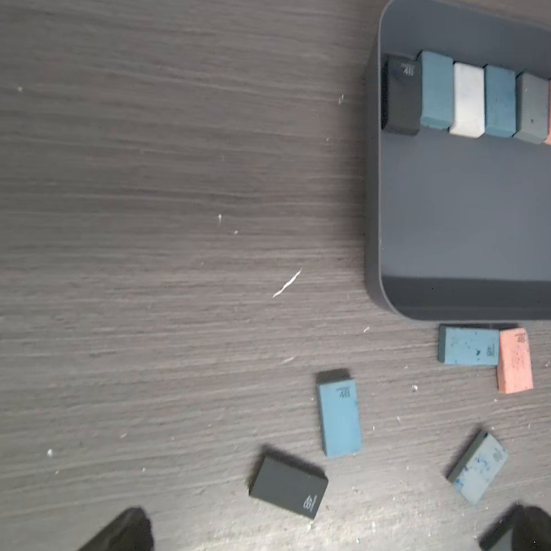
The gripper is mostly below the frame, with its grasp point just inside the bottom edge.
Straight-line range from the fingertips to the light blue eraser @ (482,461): twenty-one centimetres.
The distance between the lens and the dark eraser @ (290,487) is twenty-three centimetres.
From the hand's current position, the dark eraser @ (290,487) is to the left.
